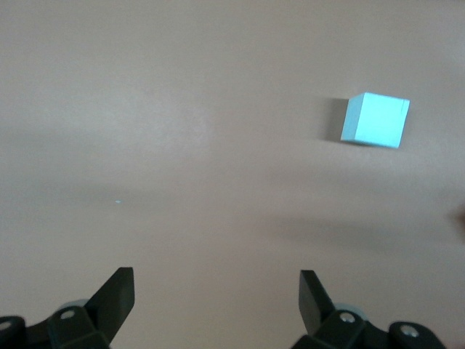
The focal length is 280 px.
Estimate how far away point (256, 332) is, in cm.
46.6
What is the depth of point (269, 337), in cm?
46.6
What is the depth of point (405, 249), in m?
0.44
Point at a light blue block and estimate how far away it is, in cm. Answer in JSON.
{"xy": [375, 116], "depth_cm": 36.5}
